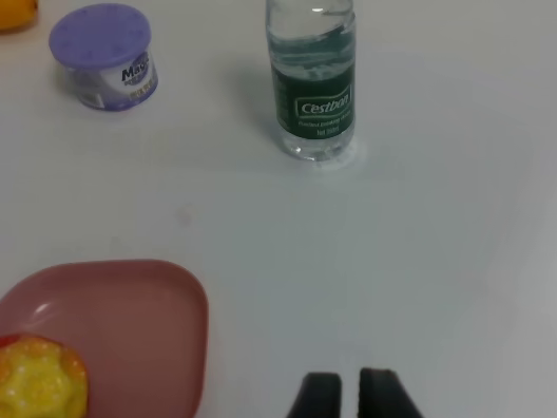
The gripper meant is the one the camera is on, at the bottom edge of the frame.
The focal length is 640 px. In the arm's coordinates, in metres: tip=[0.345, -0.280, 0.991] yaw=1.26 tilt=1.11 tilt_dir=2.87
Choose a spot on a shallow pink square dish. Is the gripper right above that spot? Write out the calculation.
Shallow pink square dish: at (157, 317)
Spot straight below the gripper: below the picture
Offset right in the picture ≈ -0.119 m
Offset up in the picture ≈ 0.176 m
Picture right, in the arm's axes = (cos(yaw), sin(yaw)) = (cos(1.26), sin(1.26)) = (0.306, 0.952)
Picture up, in the arm's axes = (-sin(yaw), cos(yaw)) = (-0.952, 0.306)
Move = offset right × picture right + offset up × picture up = -0.119 × (0.306, 0.952) + 0.176 × (-0.952, 0.306) = (-0.204, -0.059) m
Goal = tip + move = (0.345, -0.280) + (-0.204, -0.059) = (0.141, -0.339) m
Distance to move = √((-0.204)² + (-0.059)²) = 0.212 m
Lined up (within 0.02 m)? 0.212 ≥ 0.02, so no
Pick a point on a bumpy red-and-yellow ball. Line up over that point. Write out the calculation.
Bumpy red-and-yellow ball: at (37, 395)
Spot straight below the gripper: below the picture
Offset right in the picture ≈ -0.152 m
Offset up in the picture ≈ 0.099 m
Picture right, in the arm's axes = (cos(yaw), sin(yaw)) = (cos(1.26), sin(1.26)) = (0.306, 0.952)
Picture up, in the arm's axes = (-sin(yaw), cos(yaw)) = (-0.952, 0.306)
Move = offset right × picture right + offset up × picture up = -0.152 × (0.306, 0.952) + 0.099 × (-0.952, 0.306) = (-0.141, -0.114) m
Goal = tip + move = (0.345, -0.280) + (-0.141, -0.114) = (0.204, -0.394) m
Distance to move = √((-0.141)² + (-0.114)²) = 0.181 m
Lined up before the move (within 0.02 m)? 0.181 ≥ 0.02, so no
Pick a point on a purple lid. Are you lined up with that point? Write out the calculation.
Purple lid: at (101, 52)
Spot straight below the gripper: below the picture
Offset right in the picture ≈ -0.172 m
Offset up in the picture ≈ 0.359 m
Picture right, in the arm's axes = (cos(yaw), sin(yaw)) = (cos(1.26), sin(1.26)) = (0.306, 0.952)
Picture up, in the arm's axes = (-sin(yaw), cos(yaw)) = (-0.952, 0.306)
Move = offset right × picture right + offset up × picture up = -0.172 × (0.306, 0.952) + 0.359 × (-0.952, 0.306) = (-0.394, -0.054) m
Goal = tip + move = (0.345, -0.280) + (-0.394, -0.054) = (-0.049, -0.334) m
Distance to move = √((-0.394)² + (-0.054)²) = 0.398 m
Lined up (within 0.02 m)? 0.398 ≥ 0.02, so no
